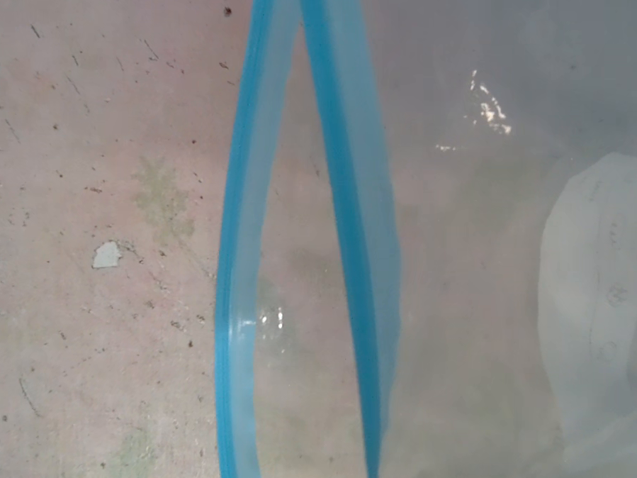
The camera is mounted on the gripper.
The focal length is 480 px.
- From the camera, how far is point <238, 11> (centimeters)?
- about 20.1 centimeters
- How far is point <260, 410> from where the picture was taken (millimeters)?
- about 218 millimeters
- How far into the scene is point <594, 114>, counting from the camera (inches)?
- about 8.3 inches
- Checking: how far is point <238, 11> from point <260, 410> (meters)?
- about 0.160 meters
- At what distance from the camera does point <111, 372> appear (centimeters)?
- about 21.4 centimeters
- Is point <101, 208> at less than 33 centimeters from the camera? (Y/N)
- Y
